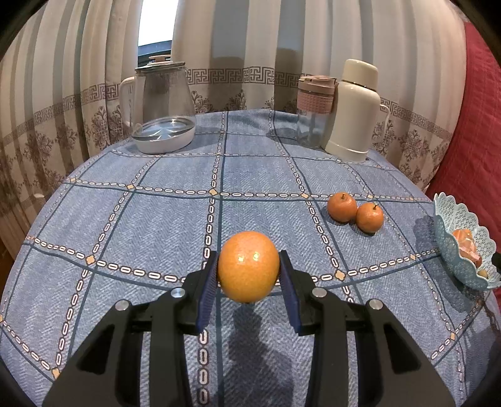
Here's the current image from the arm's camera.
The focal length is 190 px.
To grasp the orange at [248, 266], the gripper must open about 35 mm.
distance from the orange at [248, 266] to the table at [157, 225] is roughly 145 mm
